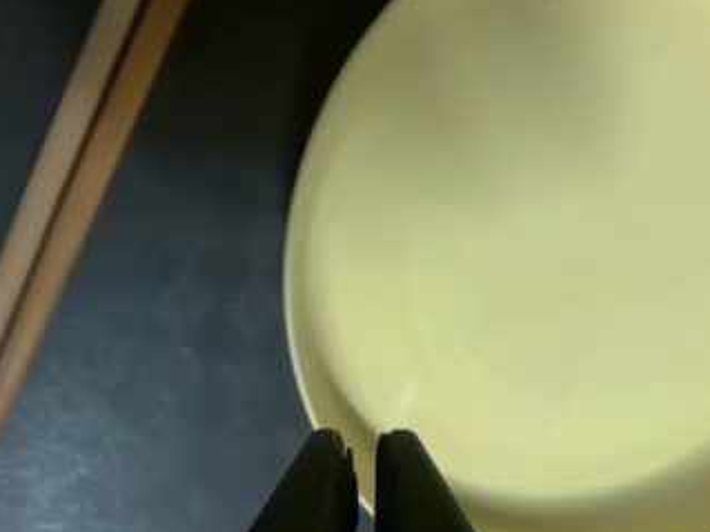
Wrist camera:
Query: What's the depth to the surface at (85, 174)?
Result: Roughly 16.3 centimetres.
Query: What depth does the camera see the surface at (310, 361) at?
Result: Roughly 17.8 centimetres.
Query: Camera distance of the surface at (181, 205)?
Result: Roughly 17.1 centimetres.
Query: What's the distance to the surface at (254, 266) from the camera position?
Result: Roughly 17.9 centimetres.
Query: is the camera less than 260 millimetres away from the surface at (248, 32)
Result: Yes.
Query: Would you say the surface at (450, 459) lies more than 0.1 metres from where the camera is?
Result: Yes.
